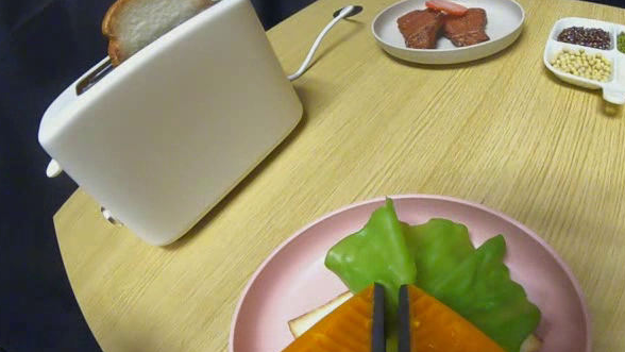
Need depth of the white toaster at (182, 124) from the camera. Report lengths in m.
Looks like 0.272 metres.

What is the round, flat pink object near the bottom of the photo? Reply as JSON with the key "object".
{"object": "plate"}

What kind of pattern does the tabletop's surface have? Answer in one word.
Woodgrain

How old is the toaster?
I can't tell the toaster's age from the photo.

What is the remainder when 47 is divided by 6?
The remainder is 5, since 6 times 7 is 42.

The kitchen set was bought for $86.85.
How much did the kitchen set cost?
It cost $86.85.

